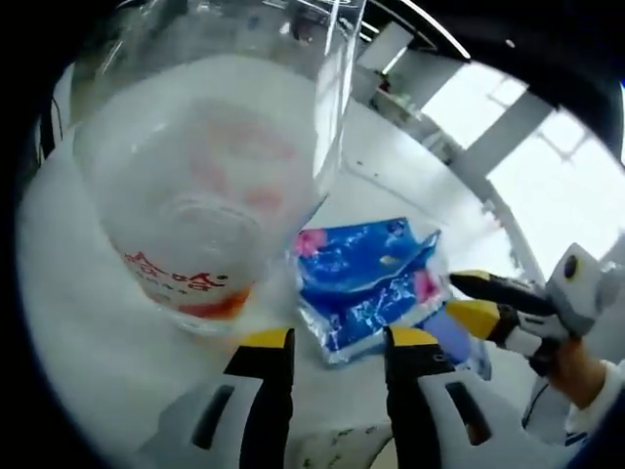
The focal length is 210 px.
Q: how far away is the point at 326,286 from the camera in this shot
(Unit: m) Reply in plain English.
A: The distance between the lens and the point at 326,286 is 0.136 m.
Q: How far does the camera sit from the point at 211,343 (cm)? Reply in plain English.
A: The camera sees the point at 211,343 at a depth of 10.2 cm.
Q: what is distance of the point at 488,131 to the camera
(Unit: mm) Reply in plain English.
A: The point at 488,131 is at a depth of 2055 mm.
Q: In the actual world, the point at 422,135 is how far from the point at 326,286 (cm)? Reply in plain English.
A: The real-world distance between the point at 422,135 and the point at 326,286 is approximately 307.3 cm.
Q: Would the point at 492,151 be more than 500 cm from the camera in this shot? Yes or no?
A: No.
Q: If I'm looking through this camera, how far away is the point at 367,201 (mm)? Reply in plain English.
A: Along the camera's viewing axis, the point at 367,201 is 283 mm out.
